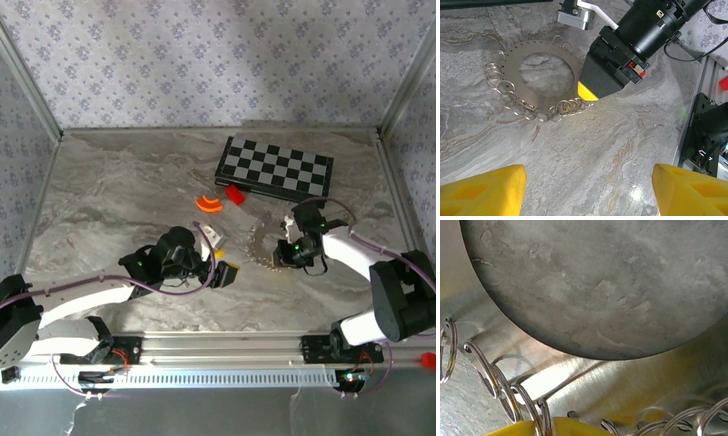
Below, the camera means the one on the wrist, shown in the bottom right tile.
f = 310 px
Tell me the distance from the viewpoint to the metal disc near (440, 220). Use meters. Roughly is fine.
That's 0.10 meters.
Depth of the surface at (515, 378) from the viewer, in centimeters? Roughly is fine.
11 centimeters or so.
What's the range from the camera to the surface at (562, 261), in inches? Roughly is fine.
It's roughly 4 inches from the lens.
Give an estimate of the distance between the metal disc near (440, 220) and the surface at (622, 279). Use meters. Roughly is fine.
That's roughly 0.06 meters.
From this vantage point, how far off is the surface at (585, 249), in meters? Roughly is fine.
Somewhere near 0.09 meters.
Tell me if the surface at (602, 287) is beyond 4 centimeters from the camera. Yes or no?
yes
